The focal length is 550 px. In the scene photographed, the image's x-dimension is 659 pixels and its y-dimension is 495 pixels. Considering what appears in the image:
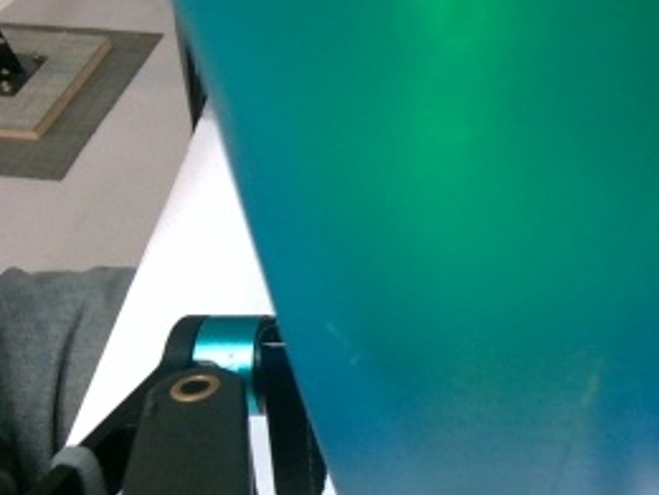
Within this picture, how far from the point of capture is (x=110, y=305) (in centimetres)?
35.9

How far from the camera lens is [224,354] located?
86mm

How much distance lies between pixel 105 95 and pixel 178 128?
0.805 feet

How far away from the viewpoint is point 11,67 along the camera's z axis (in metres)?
1.493

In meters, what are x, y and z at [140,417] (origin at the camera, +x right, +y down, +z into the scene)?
(-0.025, 0.023, 0.077)

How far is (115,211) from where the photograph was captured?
1189 millimetres

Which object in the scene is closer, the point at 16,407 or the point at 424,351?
the point at 424,351

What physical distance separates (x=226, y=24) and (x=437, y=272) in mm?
25

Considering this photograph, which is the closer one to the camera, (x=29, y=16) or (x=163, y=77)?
(x=163, y=77)

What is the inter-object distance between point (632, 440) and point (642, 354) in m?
0.017

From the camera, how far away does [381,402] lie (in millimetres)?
62

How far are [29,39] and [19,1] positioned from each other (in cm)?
26.9

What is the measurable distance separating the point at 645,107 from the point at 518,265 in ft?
0.052

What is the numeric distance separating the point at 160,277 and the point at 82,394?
0.393 feet

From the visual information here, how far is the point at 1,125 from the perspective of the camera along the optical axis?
136.7 centimetres

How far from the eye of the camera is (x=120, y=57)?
1593 mm

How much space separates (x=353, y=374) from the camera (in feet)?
0.198

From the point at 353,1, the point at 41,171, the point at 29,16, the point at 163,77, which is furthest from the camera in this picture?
the point at 29,16

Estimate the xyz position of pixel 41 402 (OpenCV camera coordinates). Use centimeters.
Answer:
(-15.3, 8.4, 32.1)

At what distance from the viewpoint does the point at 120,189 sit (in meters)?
1.236

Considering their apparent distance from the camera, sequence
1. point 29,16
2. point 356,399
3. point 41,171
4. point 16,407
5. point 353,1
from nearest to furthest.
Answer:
point 353,1
point 356,399
point 16,407
point 41,171
point 29,16

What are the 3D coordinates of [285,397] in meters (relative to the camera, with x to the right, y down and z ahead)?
(-0.007, 0.024, 0.089)

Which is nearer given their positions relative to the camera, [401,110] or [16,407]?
[401,110]
